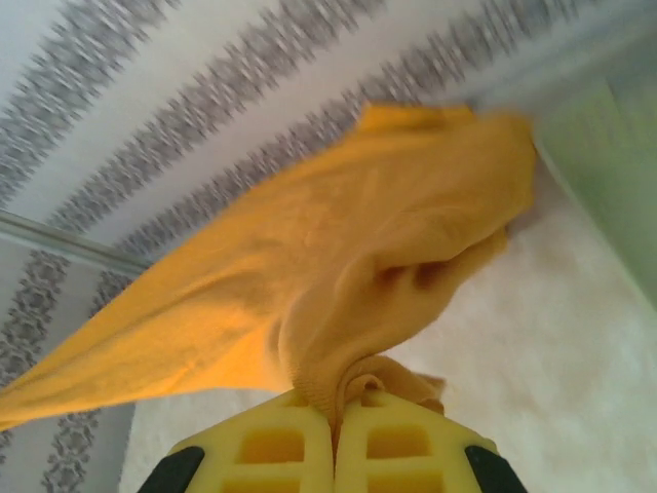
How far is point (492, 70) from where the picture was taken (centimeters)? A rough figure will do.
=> about 46 cm
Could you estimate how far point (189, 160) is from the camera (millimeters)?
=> about 615 mm
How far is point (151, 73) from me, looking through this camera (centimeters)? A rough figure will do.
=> about 48 cm
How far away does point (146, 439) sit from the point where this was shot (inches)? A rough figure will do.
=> about 28 in
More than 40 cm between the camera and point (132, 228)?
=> yes
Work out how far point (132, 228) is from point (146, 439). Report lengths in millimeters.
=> about 395 mm
